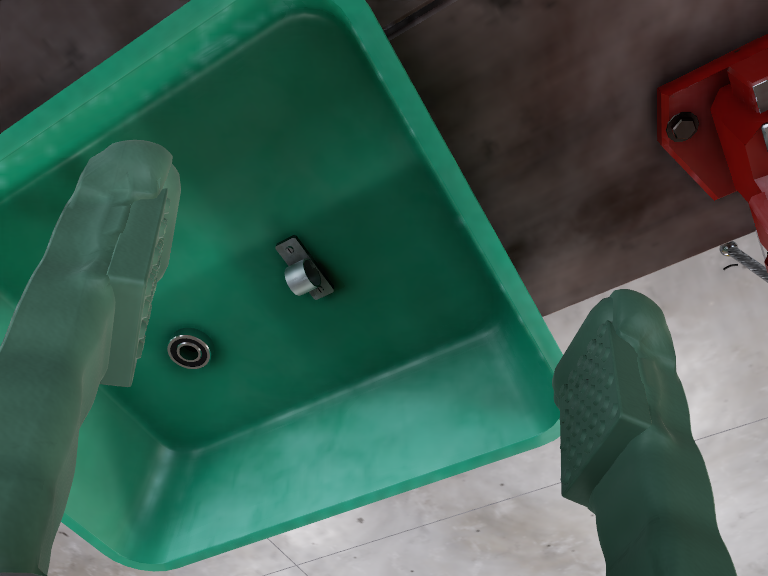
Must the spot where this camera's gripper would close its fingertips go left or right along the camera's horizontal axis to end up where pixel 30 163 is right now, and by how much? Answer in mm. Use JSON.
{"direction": "left", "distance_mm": 241}

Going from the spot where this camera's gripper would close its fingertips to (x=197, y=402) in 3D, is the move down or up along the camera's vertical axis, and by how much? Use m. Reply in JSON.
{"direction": "down", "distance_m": 0.114}

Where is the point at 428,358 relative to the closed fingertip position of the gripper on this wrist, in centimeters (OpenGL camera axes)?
(4.0, -6.5, -44.9)

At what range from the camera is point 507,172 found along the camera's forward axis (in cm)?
49.0

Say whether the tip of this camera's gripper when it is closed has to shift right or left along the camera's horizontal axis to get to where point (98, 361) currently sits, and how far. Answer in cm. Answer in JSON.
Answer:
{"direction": "left", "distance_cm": 4.0}

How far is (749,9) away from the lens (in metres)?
0.418

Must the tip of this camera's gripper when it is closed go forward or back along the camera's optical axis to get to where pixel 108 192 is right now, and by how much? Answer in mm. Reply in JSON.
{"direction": "back", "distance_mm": 26}

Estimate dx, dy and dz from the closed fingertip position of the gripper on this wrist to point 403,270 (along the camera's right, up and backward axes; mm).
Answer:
(16, 13, -403)

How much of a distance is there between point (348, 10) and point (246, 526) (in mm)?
444

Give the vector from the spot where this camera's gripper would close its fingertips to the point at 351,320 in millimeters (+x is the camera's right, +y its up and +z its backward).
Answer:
(-28, -30, -435)

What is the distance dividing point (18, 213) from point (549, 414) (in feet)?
1.475

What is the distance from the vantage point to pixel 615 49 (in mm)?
436

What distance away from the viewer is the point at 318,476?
1.866 feet

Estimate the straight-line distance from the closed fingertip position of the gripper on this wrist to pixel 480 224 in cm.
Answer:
26.0

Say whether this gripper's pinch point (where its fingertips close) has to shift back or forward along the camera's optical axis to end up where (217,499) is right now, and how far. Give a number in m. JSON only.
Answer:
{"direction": "forward", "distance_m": 0.480}

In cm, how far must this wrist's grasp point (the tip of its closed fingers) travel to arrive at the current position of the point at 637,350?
5.2

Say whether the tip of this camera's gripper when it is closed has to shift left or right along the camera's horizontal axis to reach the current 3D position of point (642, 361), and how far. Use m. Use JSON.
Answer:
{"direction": "right", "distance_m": 0.048}

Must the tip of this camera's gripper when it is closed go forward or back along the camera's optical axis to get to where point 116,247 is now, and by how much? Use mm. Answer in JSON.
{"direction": "back", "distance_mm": 38}

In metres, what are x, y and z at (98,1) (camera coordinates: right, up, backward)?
(-0.192, 0.192, -0.437)

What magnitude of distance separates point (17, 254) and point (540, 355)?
439 mm
